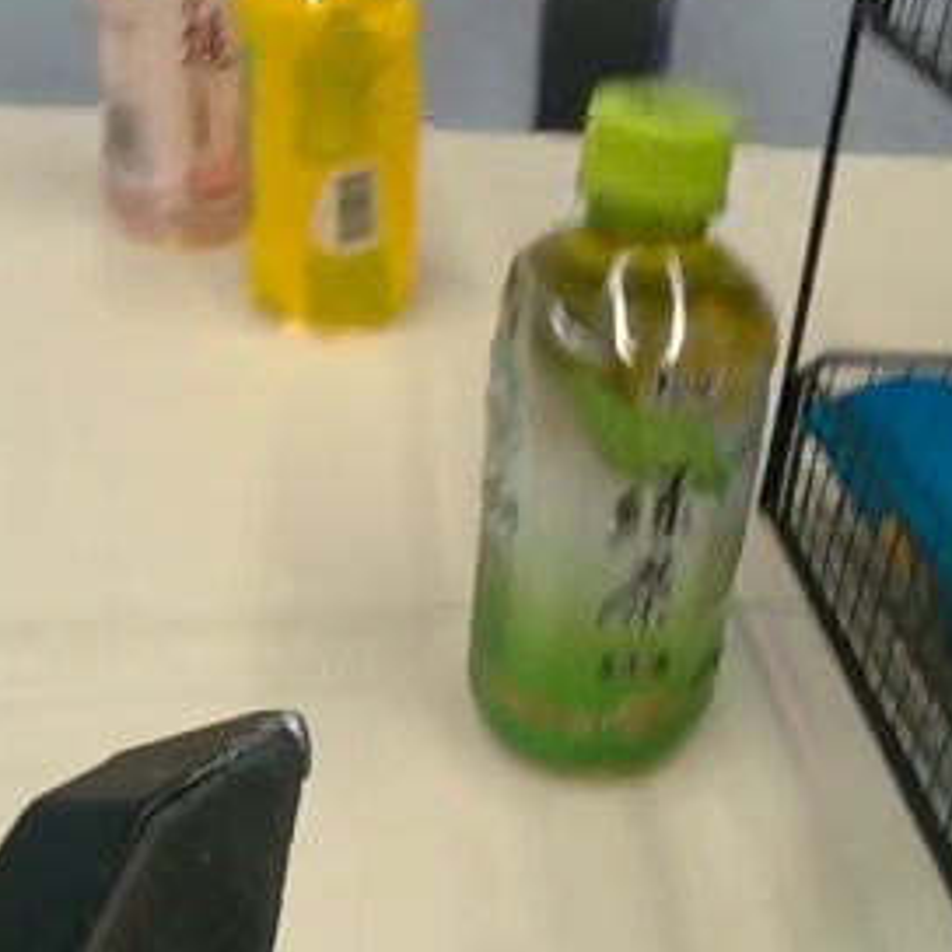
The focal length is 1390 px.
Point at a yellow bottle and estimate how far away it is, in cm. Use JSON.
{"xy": [327, 5], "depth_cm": 42.9}
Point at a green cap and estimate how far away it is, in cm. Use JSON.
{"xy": [663, 138], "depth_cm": 26.2}
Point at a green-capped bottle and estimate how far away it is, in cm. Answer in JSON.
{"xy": [631, 372], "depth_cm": 27.8}
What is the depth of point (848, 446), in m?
0.388
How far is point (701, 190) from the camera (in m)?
0.267
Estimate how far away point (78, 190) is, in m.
0.559
